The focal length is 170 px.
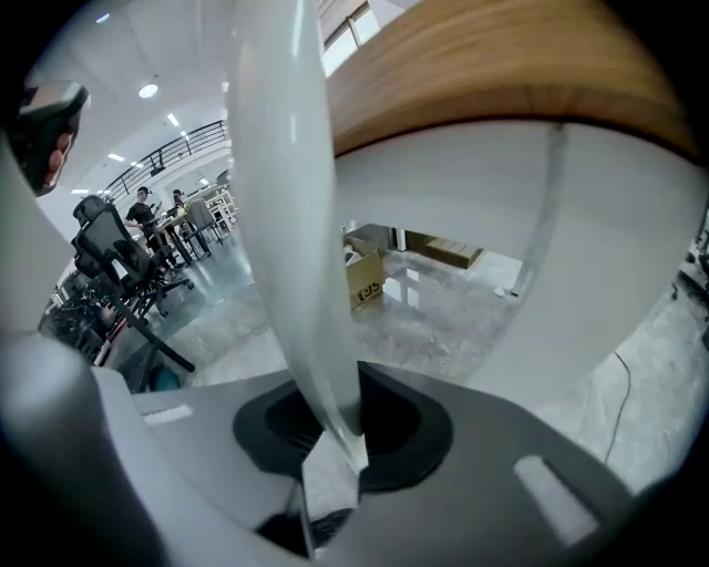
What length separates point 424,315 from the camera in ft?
2.75

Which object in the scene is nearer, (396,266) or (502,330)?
(502,330)

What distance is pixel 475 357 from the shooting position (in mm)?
589

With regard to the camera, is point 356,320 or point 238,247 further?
point 238,247

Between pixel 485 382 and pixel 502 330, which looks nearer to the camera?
pixel 485 382

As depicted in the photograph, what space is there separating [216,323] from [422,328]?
3.946 ft

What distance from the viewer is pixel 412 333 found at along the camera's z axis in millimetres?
770

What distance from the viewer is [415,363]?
0.65 m

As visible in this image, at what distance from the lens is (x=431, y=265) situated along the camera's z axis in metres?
1.16

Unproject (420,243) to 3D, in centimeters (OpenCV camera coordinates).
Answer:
(53.9, -31.1, 127.2)

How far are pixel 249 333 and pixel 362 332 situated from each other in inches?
30.58

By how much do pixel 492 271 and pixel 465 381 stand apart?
2.629 feet

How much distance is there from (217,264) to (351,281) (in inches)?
64.99

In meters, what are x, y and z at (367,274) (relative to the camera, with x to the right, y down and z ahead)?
(0.075, -0.042, 0.889)

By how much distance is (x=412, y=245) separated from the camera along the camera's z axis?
52.94 inches

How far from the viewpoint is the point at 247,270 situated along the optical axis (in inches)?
45.89

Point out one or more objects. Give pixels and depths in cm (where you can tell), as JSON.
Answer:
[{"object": "handle", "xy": [290, 198]}, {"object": "cardboard box", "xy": [366, 277], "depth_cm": 89.2}]

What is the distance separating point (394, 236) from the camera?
55.53 inches
